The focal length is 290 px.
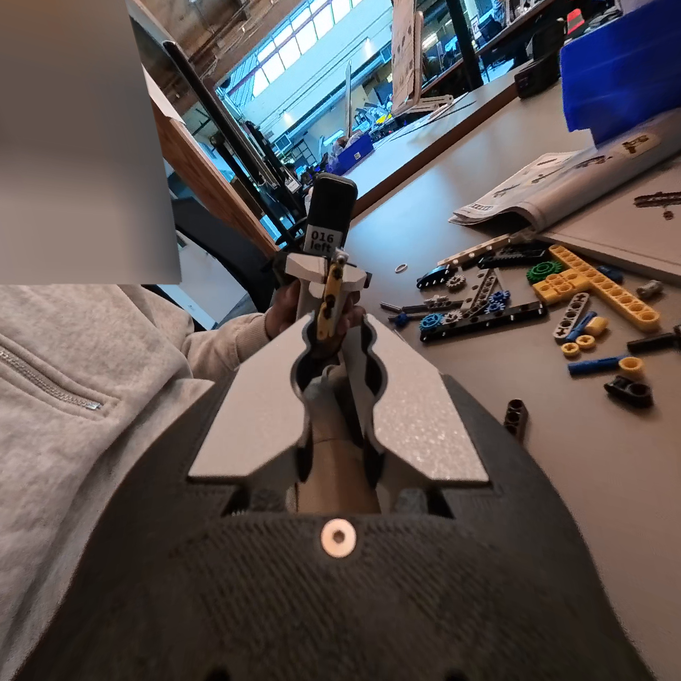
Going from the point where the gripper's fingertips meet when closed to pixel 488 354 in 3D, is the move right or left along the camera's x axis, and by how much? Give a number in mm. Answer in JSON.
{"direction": "right", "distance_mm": 99}

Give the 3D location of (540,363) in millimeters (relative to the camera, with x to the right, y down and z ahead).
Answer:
(116, 13, 166)

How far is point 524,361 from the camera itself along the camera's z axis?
0.17 meters

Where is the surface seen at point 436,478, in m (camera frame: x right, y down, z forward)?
(0.021, 0.031, 0.063)

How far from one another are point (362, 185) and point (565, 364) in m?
0.92

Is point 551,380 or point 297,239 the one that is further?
point 297,239

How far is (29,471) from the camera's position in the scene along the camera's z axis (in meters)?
0.14

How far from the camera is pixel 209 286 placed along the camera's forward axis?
4.65 meters

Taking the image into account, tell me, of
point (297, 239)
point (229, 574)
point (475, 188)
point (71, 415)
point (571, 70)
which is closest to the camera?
point (229, 574)

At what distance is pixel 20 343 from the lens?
181 mm

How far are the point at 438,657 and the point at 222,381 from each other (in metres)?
0.08

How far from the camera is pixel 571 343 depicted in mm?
159

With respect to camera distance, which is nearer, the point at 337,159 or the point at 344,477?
the point at 344,477

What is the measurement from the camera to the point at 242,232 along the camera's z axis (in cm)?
185.2

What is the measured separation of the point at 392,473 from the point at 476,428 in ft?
0.08

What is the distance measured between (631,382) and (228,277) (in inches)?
210.43

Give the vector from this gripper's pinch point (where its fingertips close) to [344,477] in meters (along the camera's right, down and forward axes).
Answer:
(0.003, 0.107, 0.040)

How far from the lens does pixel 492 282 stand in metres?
0.24

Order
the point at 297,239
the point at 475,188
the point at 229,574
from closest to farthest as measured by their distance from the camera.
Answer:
the point at 229,574, the point at 475,188, the point at 297,239

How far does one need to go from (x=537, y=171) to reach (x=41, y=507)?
0.51 meters

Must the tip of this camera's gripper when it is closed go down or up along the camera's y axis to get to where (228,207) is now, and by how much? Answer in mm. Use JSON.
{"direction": "up", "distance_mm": 813}

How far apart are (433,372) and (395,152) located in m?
1.19

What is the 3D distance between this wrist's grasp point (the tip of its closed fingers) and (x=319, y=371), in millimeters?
178

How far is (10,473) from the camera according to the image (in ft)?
0.46

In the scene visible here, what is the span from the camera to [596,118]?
27.0 centimetres

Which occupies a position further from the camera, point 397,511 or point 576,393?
point 576,393

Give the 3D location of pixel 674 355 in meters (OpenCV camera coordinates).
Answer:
(0.153, 0.007, 0.131)
